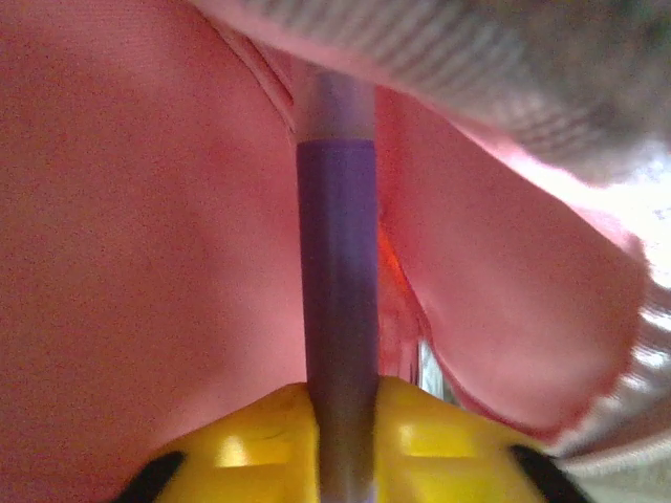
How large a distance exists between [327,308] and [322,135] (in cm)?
3.4

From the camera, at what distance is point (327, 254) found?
82 millimetres

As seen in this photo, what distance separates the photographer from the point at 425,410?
0.076 meters

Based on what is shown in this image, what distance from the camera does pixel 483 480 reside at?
2.37 inches

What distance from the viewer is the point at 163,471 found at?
0.062m

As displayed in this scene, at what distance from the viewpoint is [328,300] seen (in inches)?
3.26

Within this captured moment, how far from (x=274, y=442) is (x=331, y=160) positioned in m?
0.051

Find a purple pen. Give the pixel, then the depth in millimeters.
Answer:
(336,263), 82 millimeters

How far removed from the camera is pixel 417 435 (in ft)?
0.231

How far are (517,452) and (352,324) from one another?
1.43 inches

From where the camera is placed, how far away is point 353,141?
7.9 cm

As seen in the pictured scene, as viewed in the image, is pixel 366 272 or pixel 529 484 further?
pixel 366 272

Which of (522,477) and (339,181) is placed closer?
(522,477)

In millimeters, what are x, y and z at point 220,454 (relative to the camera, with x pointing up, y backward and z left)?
(-34, -69, 20)

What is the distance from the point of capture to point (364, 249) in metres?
0.084

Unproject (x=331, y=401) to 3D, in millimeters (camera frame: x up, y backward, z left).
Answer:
(-31, -83, 1)

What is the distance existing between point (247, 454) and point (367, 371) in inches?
1.21
